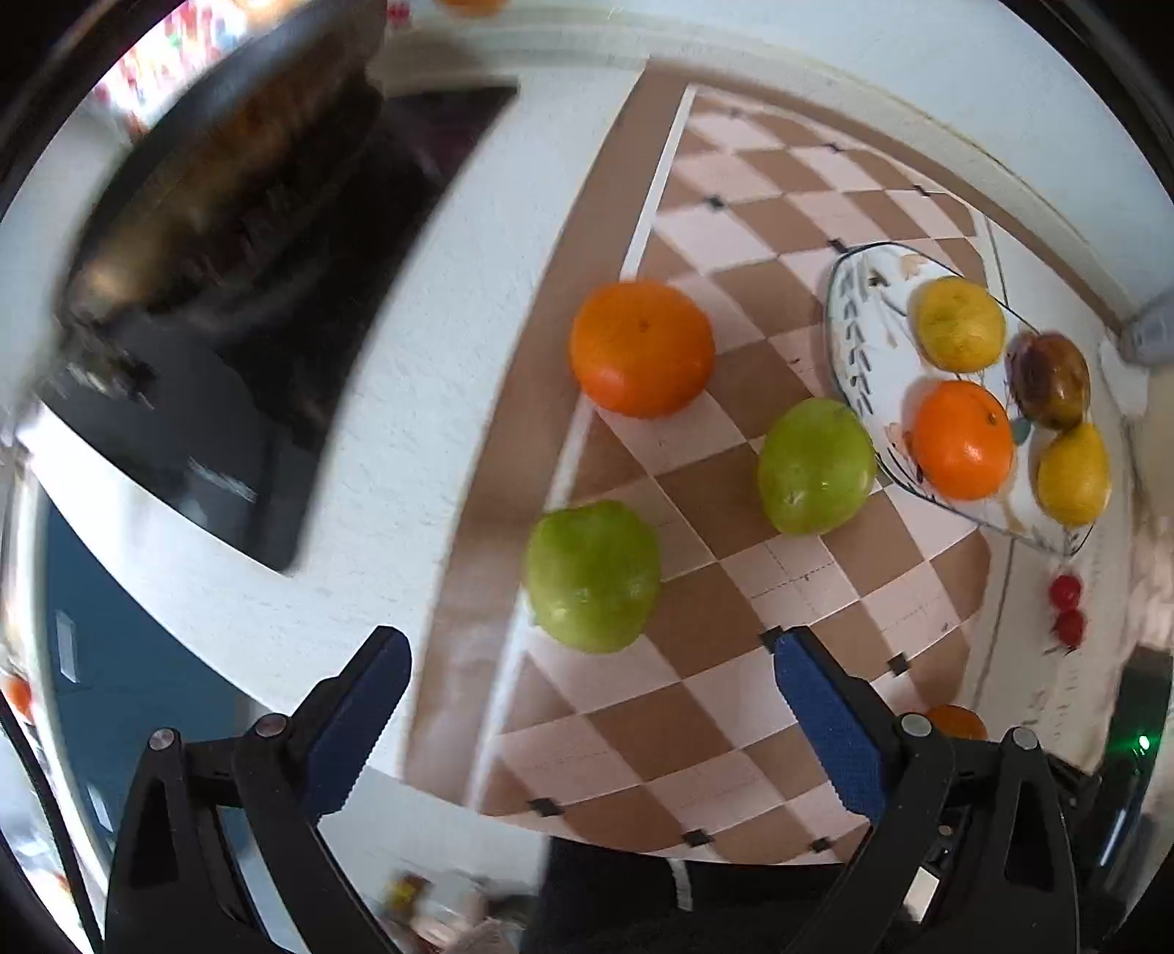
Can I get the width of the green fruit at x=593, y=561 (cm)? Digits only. 5.1
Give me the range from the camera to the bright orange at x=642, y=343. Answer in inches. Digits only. 6.6
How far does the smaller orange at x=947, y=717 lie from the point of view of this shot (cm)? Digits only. 17.4
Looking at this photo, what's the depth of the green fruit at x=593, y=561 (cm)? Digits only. 15.6
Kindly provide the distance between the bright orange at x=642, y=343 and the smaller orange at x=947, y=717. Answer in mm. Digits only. 264
